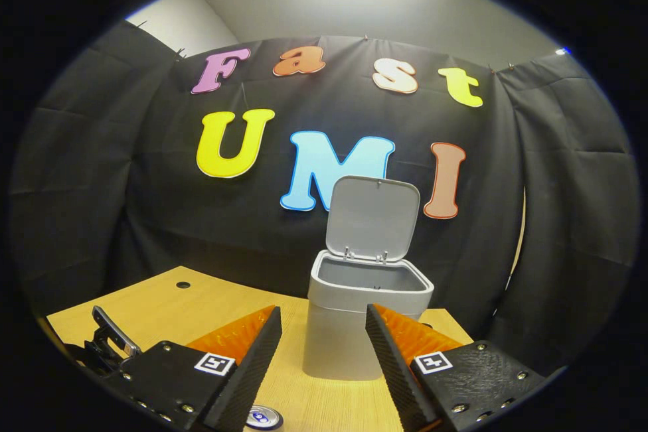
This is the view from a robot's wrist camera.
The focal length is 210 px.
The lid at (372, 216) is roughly 7in across.
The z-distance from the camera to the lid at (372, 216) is 17in.
